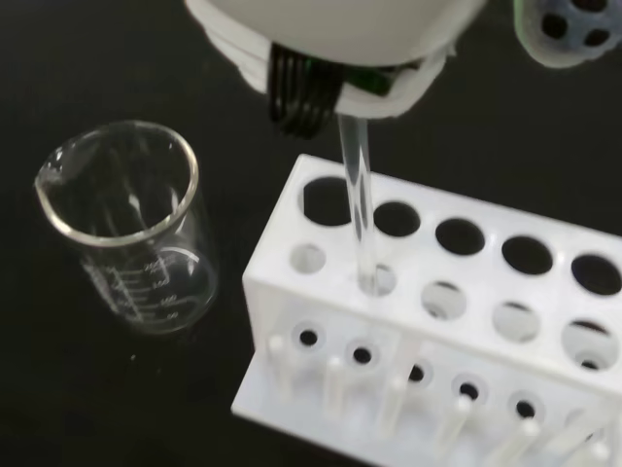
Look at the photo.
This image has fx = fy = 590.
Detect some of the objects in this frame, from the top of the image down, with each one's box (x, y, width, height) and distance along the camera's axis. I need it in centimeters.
1. clear glass beaker: [35, 122, 183, 212], 31.0 cm
2. white test tube rack: [232, 156, 390, 311], 23.1 cm

